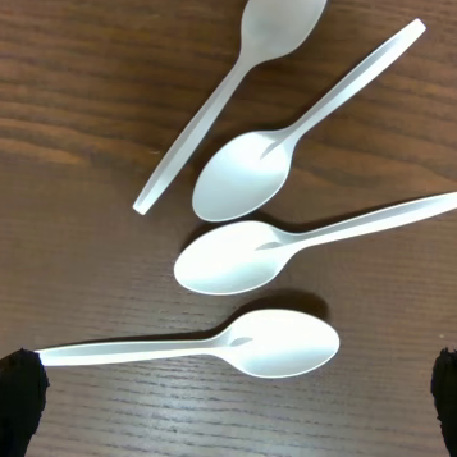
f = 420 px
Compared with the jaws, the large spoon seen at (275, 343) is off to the right.
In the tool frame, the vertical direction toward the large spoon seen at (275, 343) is down.
